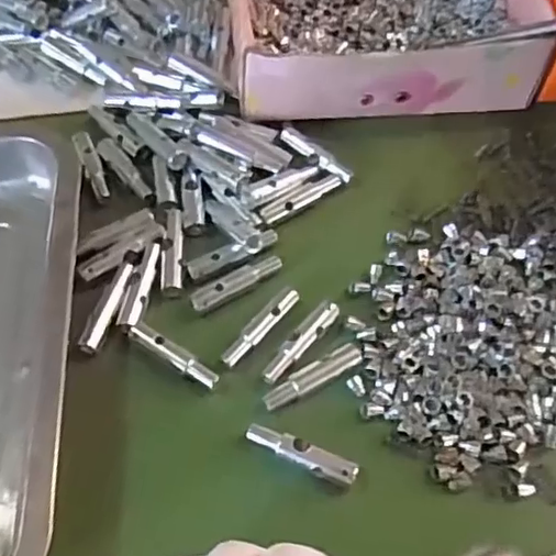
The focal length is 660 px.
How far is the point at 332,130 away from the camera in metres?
0.401

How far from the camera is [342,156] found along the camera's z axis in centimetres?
38.8

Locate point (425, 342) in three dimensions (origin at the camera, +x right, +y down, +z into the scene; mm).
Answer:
(72, 31, 326)

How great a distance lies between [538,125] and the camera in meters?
0.400

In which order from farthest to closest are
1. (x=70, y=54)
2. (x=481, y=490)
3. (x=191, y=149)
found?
(x=70, y=54)
(x=191, y=149)
(x=481, y=490)

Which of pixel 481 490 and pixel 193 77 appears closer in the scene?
pixel 481 490

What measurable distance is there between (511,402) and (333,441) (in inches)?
3.31

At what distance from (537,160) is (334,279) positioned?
0.141 metres

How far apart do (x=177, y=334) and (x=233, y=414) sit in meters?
0.050

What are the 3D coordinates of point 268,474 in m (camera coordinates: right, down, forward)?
(-0.004, 0.090, 0.300)

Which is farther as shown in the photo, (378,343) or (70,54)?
(70,54)

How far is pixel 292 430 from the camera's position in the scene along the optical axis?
307 millimetres

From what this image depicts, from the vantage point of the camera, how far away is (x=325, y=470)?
0.289m

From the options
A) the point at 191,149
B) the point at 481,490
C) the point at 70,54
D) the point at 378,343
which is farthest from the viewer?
the point at 70,54

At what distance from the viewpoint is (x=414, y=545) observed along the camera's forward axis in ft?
0.948

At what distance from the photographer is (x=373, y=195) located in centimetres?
37.7

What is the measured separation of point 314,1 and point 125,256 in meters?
0.223

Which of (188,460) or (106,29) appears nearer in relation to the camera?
(188,460)

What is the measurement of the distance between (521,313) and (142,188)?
0.701 ft

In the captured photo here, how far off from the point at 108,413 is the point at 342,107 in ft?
0.720

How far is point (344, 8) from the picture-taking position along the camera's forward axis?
44.0 cm

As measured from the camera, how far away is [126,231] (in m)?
0.355

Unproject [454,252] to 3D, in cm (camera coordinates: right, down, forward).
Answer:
(9.2, -1.4, 35.1)
